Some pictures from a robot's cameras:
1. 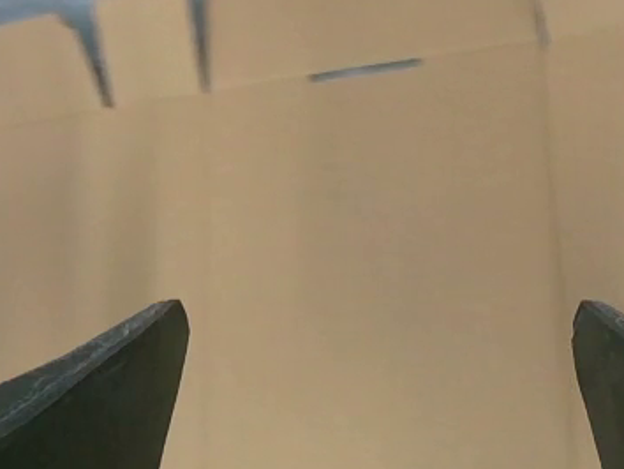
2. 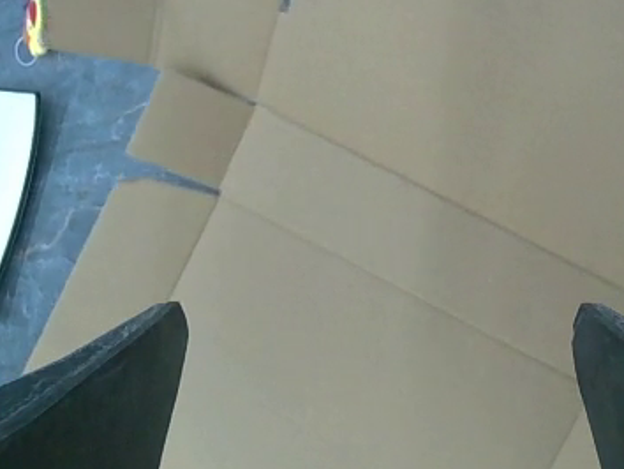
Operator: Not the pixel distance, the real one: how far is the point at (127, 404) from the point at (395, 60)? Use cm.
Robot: 28.1 centimetres
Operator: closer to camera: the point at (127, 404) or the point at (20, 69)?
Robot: the point at (127, 404)
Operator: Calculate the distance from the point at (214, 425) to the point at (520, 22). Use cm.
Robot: 32.7 centimetres
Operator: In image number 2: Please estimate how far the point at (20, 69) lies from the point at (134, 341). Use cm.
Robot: 65.3 centimetres
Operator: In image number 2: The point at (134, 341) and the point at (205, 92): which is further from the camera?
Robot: the point at (205, 92)
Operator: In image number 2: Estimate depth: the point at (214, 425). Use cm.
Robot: 48.1 centimetres
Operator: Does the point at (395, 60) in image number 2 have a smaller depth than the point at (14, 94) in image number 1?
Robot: yep
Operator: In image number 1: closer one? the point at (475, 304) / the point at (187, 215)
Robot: the point at (475, 304)
